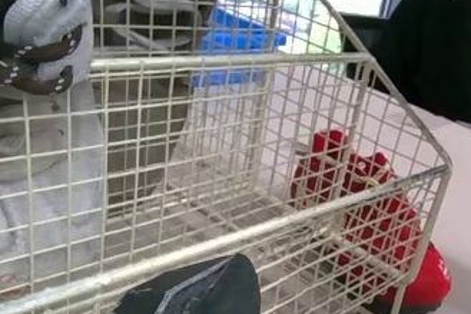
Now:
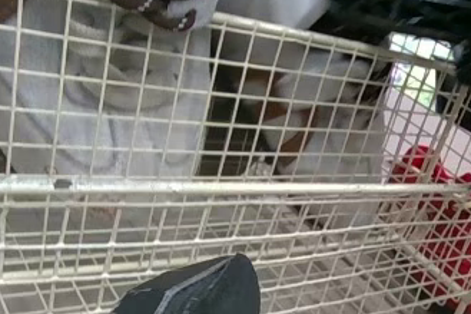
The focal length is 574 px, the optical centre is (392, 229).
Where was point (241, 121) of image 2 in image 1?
[140, 155]
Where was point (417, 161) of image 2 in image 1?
[333, 155]
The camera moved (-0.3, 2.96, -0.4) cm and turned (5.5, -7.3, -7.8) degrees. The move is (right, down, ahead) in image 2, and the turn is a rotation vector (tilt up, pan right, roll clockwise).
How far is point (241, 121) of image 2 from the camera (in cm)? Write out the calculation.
Match in image 1: (140, 155)
Lens distortion: small
Without the rotation = (140, 155) rotated by (-5.5, 7.3, 7.8) degrees = (233, 186)
Disparity in y = 186 - 121 = 65 px
Pixels from centre = 186 - 229 = -43 px
Depth = (focal length · move down - pixels from centre · move ahead) / disparity = (574 · 2.96 - (-43) · (-0.4)) / 65 = (1699.04 - 17.2) / 65 = 1681.84 / 65 = 25.9 cm
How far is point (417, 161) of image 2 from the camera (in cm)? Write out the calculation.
Match in image 1: (333, 155)
Lens distortion: small
Without the rotation = (333, 155) rotated by (-5.5, 7.3, 7.8) degrees = (413, 208)
Disparity in y = 208 - 161 = 47 px
Pixels from centre = 208 - 229 = -21 px
Depth = (focal length · move down - pixels from centre · move ahead) / disparity = (574 · 2.96 - (-21) · (-0.4)) / 47 = (1699.04 - 8.4) / 47 = 1690.64 / 47 = 36.0 cm
